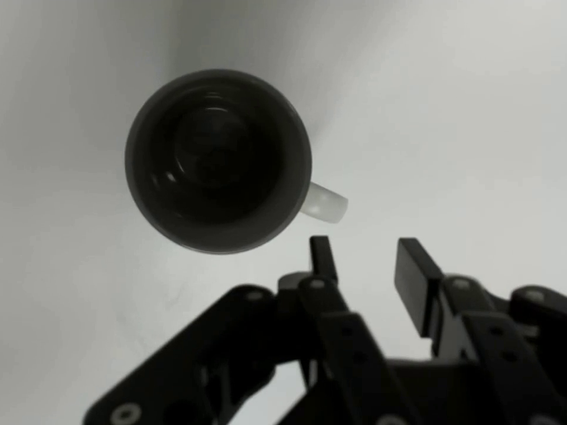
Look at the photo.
Depth reading at pixel (339,255)? Reply in plain English.
It's roughly 35.9 centimeters from the lens.
Where along the depth axis is pixel (160,290), counting from the camera? Reply in plain English.
It's 33.9 centimeters away.
Let me know the depth of pixel (409,364). Reply in plain English.
It's about 9.7 centimeters away.
